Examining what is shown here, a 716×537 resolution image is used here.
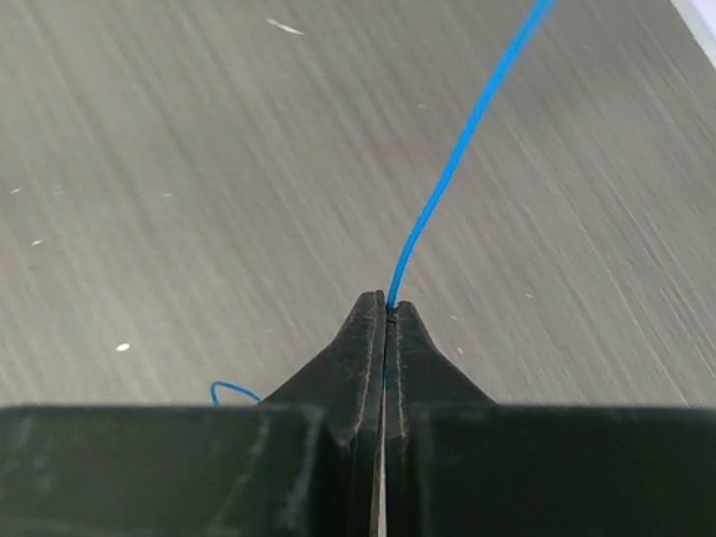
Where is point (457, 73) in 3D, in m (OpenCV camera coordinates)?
(0.075, -0.146, 0.426)

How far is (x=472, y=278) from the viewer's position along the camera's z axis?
395 mm

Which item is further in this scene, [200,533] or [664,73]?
[664,73]

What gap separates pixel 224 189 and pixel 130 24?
13.1 cm

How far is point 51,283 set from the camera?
0.350 m

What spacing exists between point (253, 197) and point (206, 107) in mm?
69

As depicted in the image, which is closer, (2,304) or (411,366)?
(411,366)

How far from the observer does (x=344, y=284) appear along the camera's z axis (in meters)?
0.379

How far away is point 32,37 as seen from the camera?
0.376 metres

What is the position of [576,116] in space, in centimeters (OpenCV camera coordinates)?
(17.0, -11.8, 43.7)

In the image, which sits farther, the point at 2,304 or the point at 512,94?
the point at 512,94

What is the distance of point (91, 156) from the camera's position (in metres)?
0.368

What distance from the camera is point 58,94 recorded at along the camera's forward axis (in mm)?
372

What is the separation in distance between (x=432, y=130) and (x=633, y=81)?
0.606 ft

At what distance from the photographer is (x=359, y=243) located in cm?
38.6

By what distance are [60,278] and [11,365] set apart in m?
0.053

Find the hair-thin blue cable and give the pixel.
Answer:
[484,107]

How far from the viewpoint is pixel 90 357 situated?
1.132 ft
